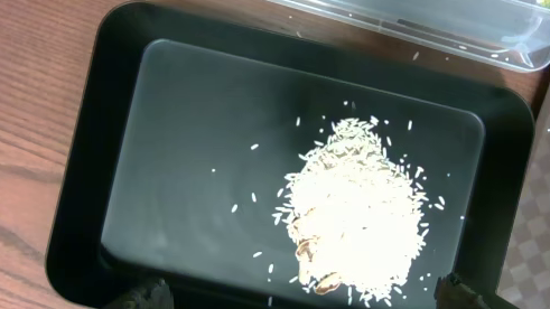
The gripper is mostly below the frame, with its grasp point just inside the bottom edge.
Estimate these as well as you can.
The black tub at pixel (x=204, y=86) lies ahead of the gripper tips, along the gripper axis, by 7.1 in.
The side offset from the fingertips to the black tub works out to 2.6 in to the left.
